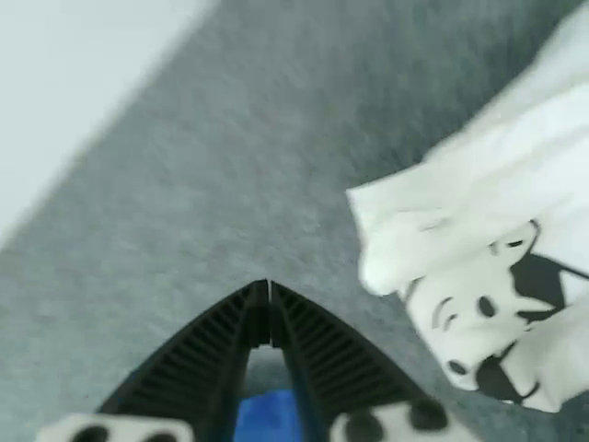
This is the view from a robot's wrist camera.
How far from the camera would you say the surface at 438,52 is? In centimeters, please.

Looks like 29.8 cm.

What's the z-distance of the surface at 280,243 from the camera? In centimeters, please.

I'd say 32.7 cm.

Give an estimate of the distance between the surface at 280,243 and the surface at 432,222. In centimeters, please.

The distance is about 15.7 cm.

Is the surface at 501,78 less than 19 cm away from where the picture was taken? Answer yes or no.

No

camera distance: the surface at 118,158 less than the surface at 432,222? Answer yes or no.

No

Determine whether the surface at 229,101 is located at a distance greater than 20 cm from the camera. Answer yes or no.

Yes

